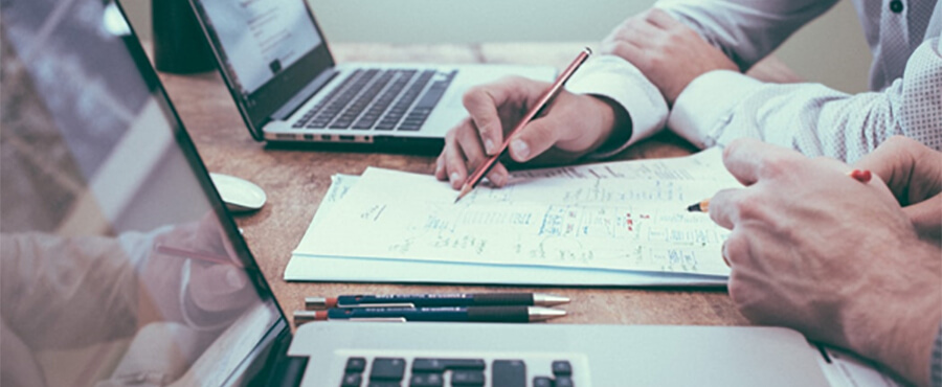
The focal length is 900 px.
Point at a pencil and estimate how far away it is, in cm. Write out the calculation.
Position in the image: (852, 174)
Endpoints: (687, 209), (871, 174)
Span in the image = sqrt((871 - 687)**2 + (209 - 174)**2) = 187 px
Actual span ~ 9.0 cm
Depth = focal length * actual span / span in the image = 900 * 9.0 / 187 = 43.3 cm
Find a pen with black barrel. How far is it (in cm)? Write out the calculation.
Position in the image: (434, 315)
Endpoints: (294, 315), (564, 313)
Span in the image = sqrt((564 - 294)**2 + (315 - 313)**2) = 270 px
Actual span ~ 12.9 cm
Depth = focal length * actual span / span in the image = 900 * 12.9 / 270 = 43.0 cm
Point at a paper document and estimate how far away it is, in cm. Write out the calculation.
Position in the image: (537, 219)
Endpoints: (311, 225), (738, 184)
Span in the image = sqrt((738 - 311)**2 + (225 - 184)**2) = 429 px
Actual span ~ 24.7 cm
Depth = focal length * actual span / span in the image = 900 * 24.7 / 429 = 51.8 cm
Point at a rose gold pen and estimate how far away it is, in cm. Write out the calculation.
Position in the image: (524, 121)
Endpoints: (454, 201), (589, 48)
Span in the image = sqrt((589 - 454)**2 + (201 - 48)**2) = 204 px
Actual span ~ 13.1 cm
Depth = focal length * actual span / span in the image = 900 * 13.1 / 204 = 57.8 cm
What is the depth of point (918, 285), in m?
0.402
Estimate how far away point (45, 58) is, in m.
0.338
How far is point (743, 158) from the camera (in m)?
0.470
